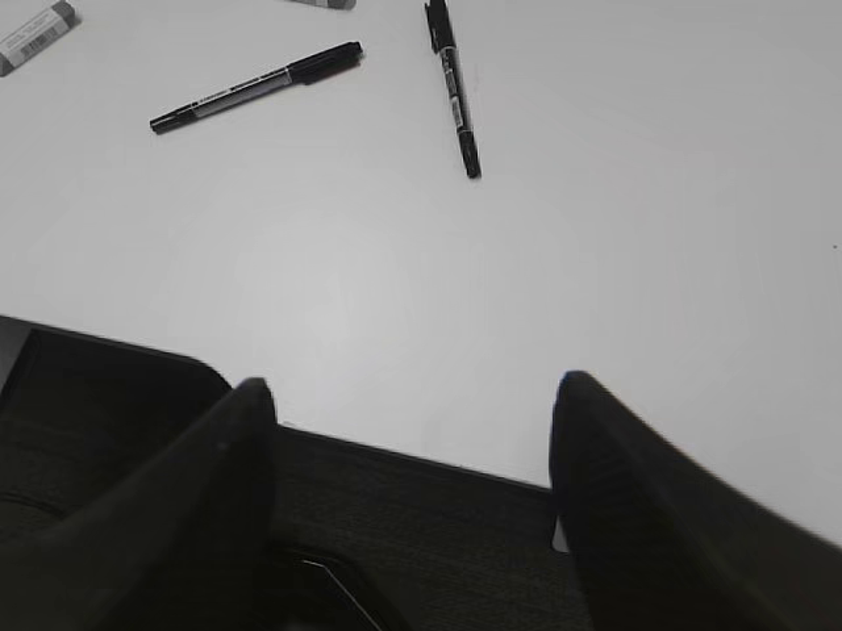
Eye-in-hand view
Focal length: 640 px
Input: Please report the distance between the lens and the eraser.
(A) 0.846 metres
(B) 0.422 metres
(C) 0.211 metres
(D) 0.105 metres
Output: B
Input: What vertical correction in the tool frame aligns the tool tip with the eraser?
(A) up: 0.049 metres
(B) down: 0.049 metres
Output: A
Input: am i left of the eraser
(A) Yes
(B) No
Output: B
